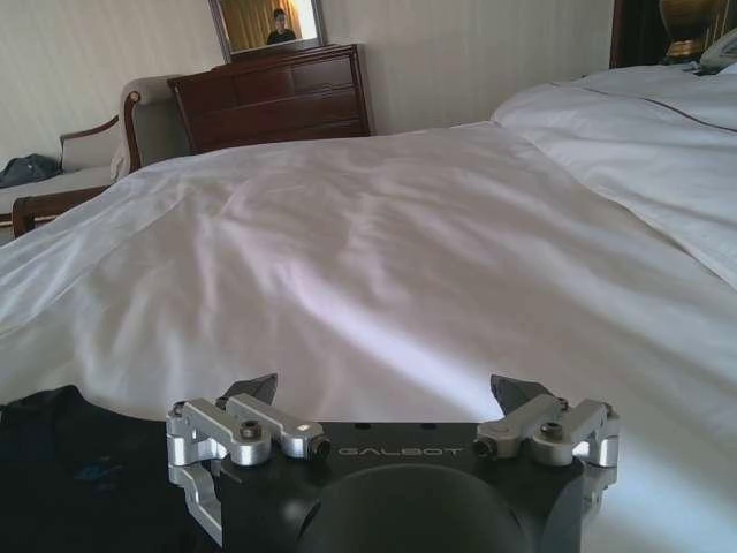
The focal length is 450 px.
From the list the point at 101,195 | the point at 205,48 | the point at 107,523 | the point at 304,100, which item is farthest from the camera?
the point at 205,48

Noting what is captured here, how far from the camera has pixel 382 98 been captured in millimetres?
3089

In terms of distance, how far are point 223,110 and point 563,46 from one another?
2.18 metres

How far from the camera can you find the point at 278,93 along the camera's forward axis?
2680 millimetres

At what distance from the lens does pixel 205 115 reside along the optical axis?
2.78m

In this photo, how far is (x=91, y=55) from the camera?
3107mm

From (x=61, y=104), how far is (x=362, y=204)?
3.59 metres

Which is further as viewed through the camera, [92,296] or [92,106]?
[92,106]

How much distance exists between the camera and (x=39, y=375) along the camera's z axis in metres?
0.43

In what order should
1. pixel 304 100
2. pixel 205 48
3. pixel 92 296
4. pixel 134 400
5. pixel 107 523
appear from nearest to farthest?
pixel 107 523 → pixel 134 400 → pixel 92 296 → pixel 304 100 → pixel 205 48

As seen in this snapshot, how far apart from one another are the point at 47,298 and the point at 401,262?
461mm

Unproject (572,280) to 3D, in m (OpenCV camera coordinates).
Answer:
(0.196, 0.001, 0.420)

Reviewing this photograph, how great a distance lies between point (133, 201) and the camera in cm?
101.4

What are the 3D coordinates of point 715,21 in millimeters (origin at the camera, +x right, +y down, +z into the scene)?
(1300, -952, 1656)

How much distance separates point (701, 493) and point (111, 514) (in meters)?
0.33

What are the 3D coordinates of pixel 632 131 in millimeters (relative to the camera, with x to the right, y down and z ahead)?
(374, -205, 620)

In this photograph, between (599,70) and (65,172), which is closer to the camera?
(599,70)

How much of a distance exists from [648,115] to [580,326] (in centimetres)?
46.3

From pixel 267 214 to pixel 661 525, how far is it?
0.62 metres

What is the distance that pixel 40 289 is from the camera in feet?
2.03

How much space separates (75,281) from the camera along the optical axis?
609 millimetres

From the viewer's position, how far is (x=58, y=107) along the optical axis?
329.1 centimetres
